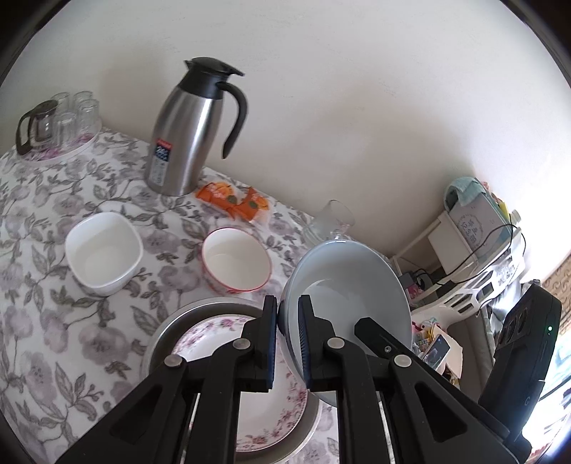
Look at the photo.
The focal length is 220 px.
Given pixel (212,295) and the pale blue bowl at pixel (352,285), return the one farther from the camera. -> pixel (212,295)
Given the steel tray at pixel (200,312) and the red-rimmed bowl at pixel (235,258), return the one farther from the camera. -> red-rimmed bowl
Given pixel (158,269) and pixel (129,229), return the one farther from the camera. -> pixel (158,269)
Given pixel (251,326) and pixel (458,189), return the one farther from the camera. -> pixel (458,189)
Given pixel (162,334) and pixel (298,144), return the one farther from the camera. -> pixel (298,144)
